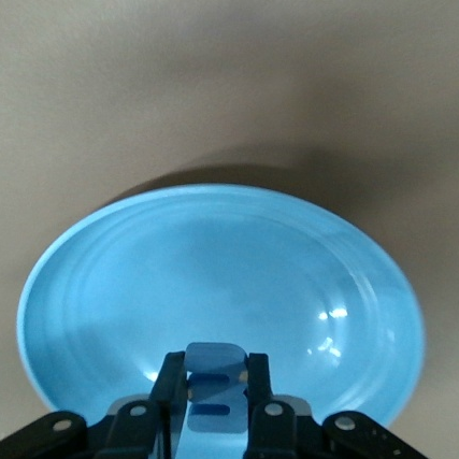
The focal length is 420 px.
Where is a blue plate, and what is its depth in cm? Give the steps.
Location: (168, 269)
Endpoints: (21, 303), (417, 305)
Apparent size = √((417 - 21)² + (305 - 303)²) = 396 px
True size ≈ 18.2 cm
Depth = focal length · true size / apparent size = 420 · 18.2 / 396 = 19.3 cm
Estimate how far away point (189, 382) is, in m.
0.147
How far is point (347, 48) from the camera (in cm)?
16.0
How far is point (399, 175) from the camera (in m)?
0.184
